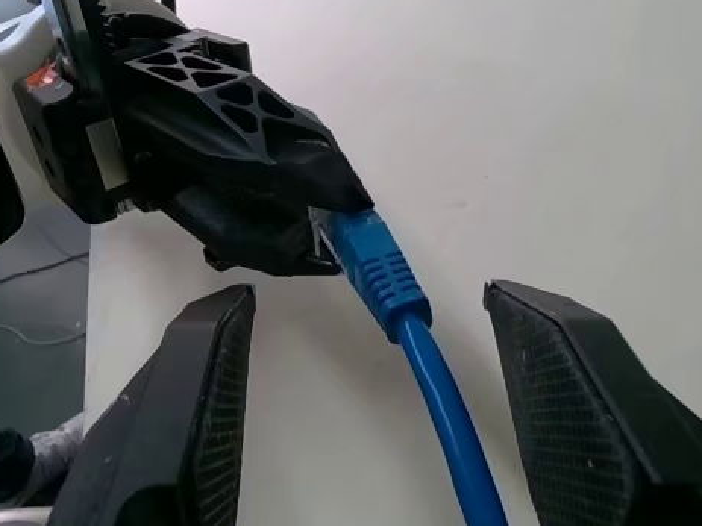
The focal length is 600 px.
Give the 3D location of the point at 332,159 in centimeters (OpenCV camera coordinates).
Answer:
(-0.4, -2.1, 12.2)

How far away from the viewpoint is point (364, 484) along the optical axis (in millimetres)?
175

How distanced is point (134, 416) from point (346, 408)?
0.134 metres

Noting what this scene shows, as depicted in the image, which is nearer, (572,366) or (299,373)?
(572,366)

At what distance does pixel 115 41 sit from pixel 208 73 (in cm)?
5.3

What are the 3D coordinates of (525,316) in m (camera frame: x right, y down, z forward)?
(0.025, 0.008, 0.087)

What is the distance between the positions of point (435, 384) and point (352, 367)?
0.369ft

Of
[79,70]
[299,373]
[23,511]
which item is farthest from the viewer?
[23,511]

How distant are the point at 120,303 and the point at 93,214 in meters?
0.111

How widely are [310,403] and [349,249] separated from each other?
0.096m

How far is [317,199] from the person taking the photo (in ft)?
0.401

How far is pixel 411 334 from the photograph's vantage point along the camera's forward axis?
10.3 centimetres

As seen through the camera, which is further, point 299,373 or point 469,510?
point 299,373

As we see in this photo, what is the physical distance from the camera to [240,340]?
9.4 cm

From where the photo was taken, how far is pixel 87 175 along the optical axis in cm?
15.0

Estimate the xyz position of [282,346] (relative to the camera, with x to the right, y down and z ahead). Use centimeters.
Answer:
(-2.5, 3.0, 21.8)

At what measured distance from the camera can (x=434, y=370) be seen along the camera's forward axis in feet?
0.311

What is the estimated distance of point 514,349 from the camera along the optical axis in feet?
0.308

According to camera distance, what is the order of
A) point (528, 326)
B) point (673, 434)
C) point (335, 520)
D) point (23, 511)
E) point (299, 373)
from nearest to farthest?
point (673, 434) → point (528, 326) → point (335, 520) → point (299, 373) → point (23, 511)

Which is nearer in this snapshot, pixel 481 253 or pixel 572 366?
pixel 572 366

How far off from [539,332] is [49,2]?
128mm

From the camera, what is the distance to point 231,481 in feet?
0.251

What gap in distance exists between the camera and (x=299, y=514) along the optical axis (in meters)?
0.175
